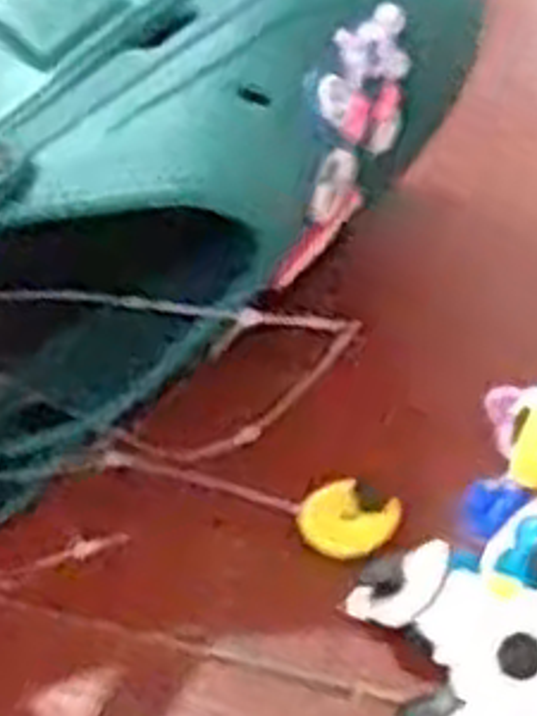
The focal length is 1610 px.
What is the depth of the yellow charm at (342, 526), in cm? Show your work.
Opposite edges: (294, 520), (402, 520)
Actual span ≈ 2.7 cm
Apparent span = 402 - 294 = 108 px
Distance from the camera = focal length × actual span / apparent span = 1610 × 2.7 / 108 = 40.2 cm
